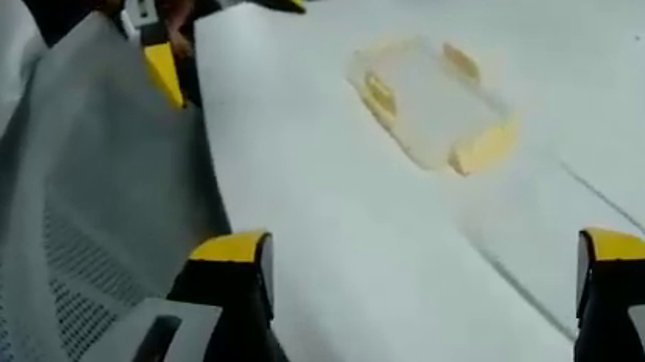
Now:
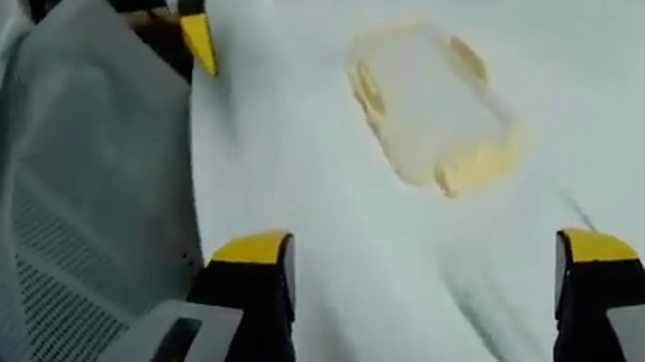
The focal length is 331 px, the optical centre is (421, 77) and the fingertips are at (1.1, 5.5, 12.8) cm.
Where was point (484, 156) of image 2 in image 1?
[489, 141]
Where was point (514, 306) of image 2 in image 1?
[538, 263]
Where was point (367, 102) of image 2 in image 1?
[378, 104]
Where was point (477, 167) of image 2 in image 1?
[484, 150]
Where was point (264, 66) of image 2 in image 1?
[271, 82]
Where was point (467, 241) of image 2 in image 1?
[485, 211]
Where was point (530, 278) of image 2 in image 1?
[549, 237]
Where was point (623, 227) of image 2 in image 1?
[624, 190]
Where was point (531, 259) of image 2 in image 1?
[547, 221]
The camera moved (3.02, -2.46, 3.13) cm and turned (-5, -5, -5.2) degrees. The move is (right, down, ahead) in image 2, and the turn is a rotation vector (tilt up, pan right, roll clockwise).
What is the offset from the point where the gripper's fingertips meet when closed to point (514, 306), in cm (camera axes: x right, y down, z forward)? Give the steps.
In image 1: (538, 263)
Lens distortion: too large to triangulate
Depth by eye ≈ 16.1 cm
Right of the camera ≈ 5.7 cm
Down from the camera ≈ 14.0 cm
Offset = (right, down, depth) − fingertips = (5.7, 14.0, 16.1) − (1.1, 5.5, 12.8) = (4.6, 8.5, 3.3) cm
Between the fingers? no
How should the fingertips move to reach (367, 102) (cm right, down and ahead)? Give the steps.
In image 1: (378, 104)
Lens distortion: small
Without the rotation = (378, 104) rotated by (5, 5, 5.2) degrees = (406, 72)
Parallax in x = 406 − 367 = 39 px
Pixels from centre = 406 − 421 = -15 px
Depth = (focal length × move right − pixels from centre × move ahead) / parallax = (331 × 3.02 − (-15) × 3.13) / 39 = (999.62 − (-46.95)) / 39 = 1046.57 / 39 = 26.8 cm
Right of the camera = (x − centre x) × depth / focal length = (367 − 421) × 26.8 / 331 = -4.4 cm
Down from the camera = (y − centre y) × depth / focal length = (102 − 77) × 26.8 / 331 = 2.0 cm
Offset = (right, down, depth) − fingertips = (-4.4, 2.0, 26.8) − (1.1, 5.5, 12.8) = (-5.5, -3.5, 14.0) cm
Between the fingers? no
